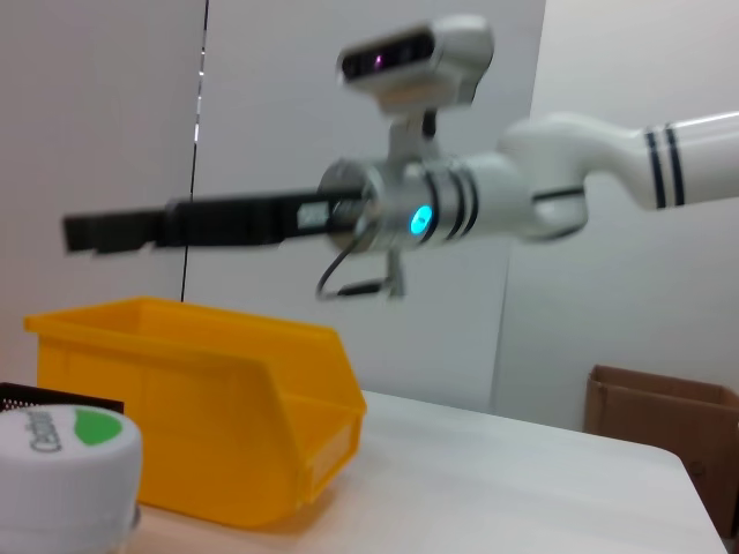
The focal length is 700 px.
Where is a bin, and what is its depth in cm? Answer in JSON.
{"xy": [247, 406], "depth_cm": 45.3}
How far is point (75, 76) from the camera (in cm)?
65.7
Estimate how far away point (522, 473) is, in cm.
64.2
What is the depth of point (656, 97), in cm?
248.0
